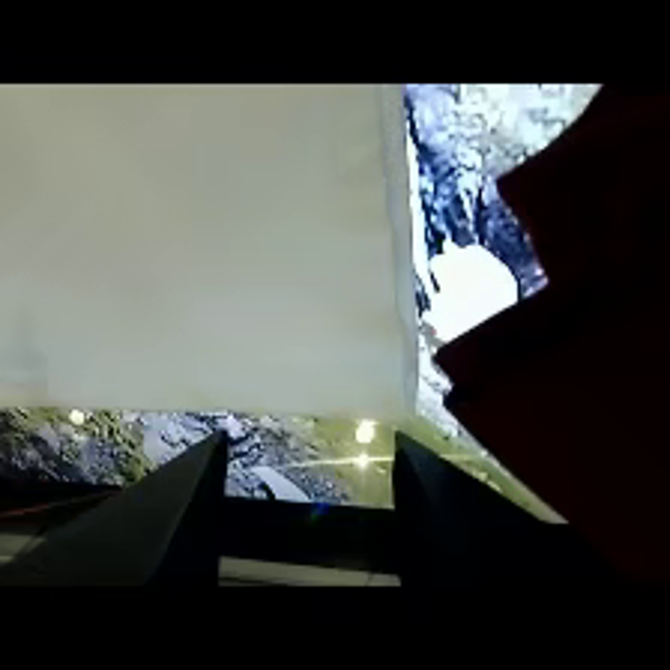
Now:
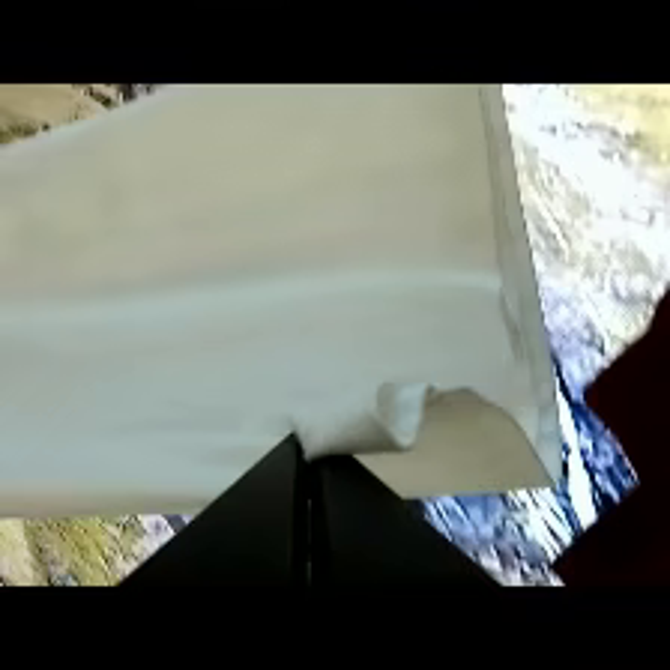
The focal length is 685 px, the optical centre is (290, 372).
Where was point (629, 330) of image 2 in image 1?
[556, 118]
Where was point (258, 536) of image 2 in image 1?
on the gripper
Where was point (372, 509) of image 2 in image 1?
on the gripper
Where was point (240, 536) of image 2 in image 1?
on the gripper
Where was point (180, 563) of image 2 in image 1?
on the gripper
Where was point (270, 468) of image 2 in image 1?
on the gripper
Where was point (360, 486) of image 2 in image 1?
on the gripper
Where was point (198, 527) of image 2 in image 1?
on the gripper
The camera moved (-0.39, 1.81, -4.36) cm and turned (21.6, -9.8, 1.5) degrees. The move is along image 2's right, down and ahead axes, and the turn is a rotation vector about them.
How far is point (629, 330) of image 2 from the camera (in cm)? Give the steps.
Match in image 1: (556, 118)
Lens distortion: small
Without the rotation = (556, 118) rotated by (-21.6, 9.8, -1.5) degrees = (675, 370)
Shift in x = 675 − 629 = 46 px
Pixels from centre = 675 − 290 = 385 px
Depth = (focal length × move right − pixels from centre × move ahead) / shift = (685 × (-0.39) − 385 × (-4.36)) / 46 = (-267.15 − (-1678.6)) / 46 = 1411.45 / 46 = 30.7 cm
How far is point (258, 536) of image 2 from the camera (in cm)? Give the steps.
Match in image 1: it moves with the camera, so can't triangulate
Depth by eye ≈ 11.0 cm
